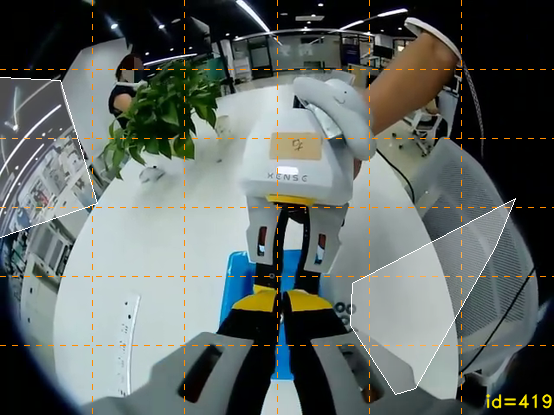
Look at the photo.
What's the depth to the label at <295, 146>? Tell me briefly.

Depth: 8.5 centimeters.

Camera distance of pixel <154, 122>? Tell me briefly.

About 32.6 centimeters.

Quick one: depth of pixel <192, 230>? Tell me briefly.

It's roughly 35.5 centimeters from the lens.

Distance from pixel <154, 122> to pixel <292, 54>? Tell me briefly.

Roughly 631.3 centimeters.

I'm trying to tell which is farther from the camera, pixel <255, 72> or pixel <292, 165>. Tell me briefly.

I'd go with pixel <255, 72>.

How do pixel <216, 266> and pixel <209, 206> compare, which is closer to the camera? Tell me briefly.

I'd say pixel <216, 266>.

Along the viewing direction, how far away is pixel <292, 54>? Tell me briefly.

Close to 436.6 centimeters.

